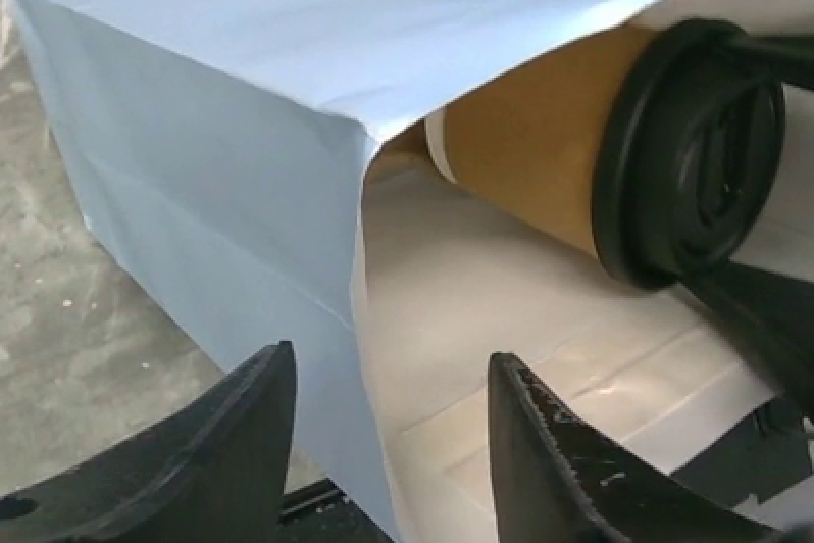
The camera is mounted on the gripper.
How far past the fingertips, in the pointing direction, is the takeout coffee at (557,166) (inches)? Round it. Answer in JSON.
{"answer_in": 4}
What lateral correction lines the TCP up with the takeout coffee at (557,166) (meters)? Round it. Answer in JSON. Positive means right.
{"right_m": 0.05}
